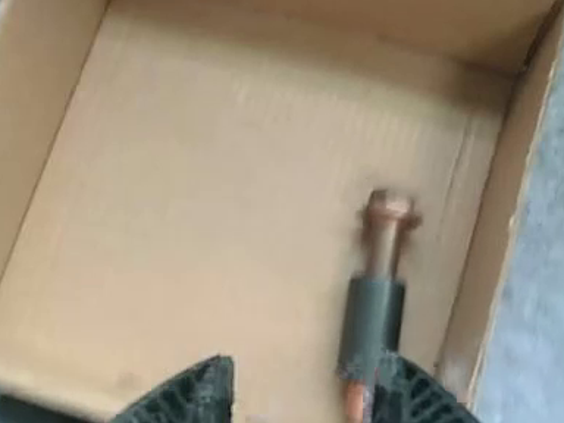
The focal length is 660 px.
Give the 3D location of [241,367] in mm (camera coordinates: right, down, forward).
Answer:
(-13, 51, 211)

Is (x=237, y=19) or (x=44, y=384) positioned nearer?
(x=44, y=384)

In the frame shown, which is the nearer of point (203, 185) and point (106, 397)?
point (106, 397)

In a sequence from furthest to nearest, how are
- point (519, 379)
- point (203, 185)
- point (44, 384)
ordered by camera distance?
point (203, 185), point (519, 379), point (44, 384)

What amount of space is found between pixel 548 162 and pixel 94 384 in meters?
0.160

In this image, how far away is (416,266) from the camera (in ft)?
0.705

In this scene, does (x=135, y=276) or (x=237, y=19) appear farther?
(x=237, y=19)

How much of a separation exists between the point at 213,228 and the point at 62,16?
0.085m

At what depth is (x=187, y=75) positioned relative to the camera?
0.239m

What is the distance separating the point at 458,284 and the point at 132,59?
5.47 inches

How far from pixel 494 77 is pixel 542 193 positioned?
0.141 ft

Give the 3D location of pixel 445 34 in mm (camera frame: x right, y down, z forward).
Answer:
(53, -57, 219)

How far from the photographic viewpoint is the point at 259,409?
20.7 cm

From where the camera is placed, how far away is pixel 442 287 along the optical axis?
212 mm

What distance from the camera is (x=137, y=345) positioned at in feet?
0.709

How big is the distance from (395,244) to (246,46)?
9.0 centimetres

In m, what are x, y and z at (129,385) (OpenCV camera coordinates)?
(-0.049, 0.056, 0.211)

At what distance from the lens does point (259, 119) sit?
233mm

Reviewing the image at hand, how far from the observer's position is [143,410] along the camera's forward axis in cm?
9.9

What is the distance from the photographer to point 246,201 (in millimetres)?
226

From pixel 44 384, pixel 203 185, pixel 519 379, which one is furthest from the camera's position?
pixel 203 185

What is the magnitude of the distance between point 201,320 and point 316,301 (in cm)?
3.8

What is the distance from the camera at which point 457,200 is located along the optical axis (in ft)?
0.720
